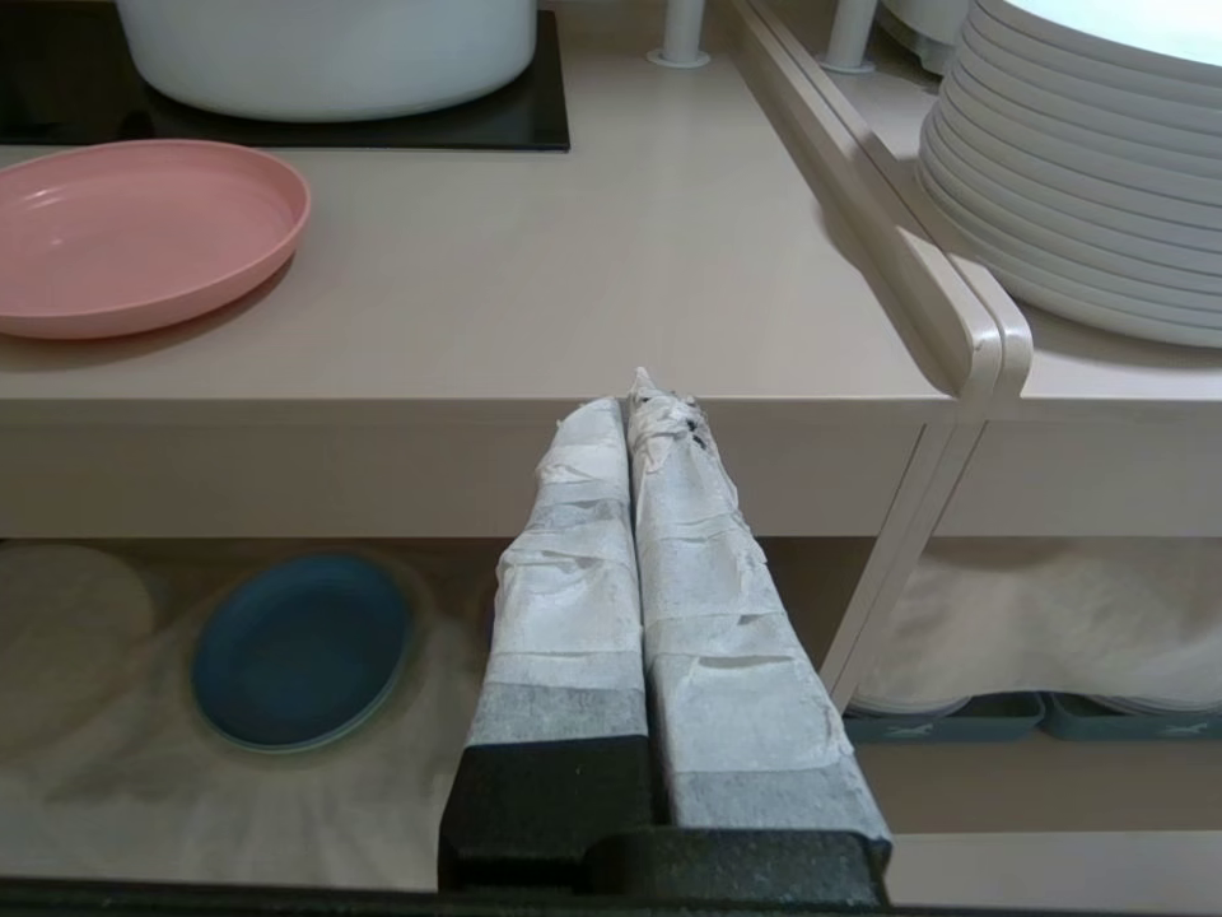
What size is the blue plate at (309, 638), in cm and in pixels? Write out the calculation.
True size ≈ 19.0 cm
Edge pixels: (239, 745), (364, 558)
Size in pixels = sqrt((364 - 239)^2 + (745 - 558)^2) = 225 px
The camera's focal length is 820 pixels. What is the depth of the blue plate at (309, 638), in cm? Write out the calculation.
Depth = focal length * true size / size in pixels = 820 * 19.0 / 225 = 69.2 cm
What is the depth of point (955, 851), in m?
0.72
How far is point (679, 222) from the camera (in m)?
0.47
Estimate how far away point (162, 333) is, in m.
0.38
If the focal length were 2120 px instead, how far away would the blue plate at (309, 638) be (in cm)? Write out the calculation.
Depth = focal length * true size / size in pixels = 2120 * 19.0 / 225 = 179.0 cm
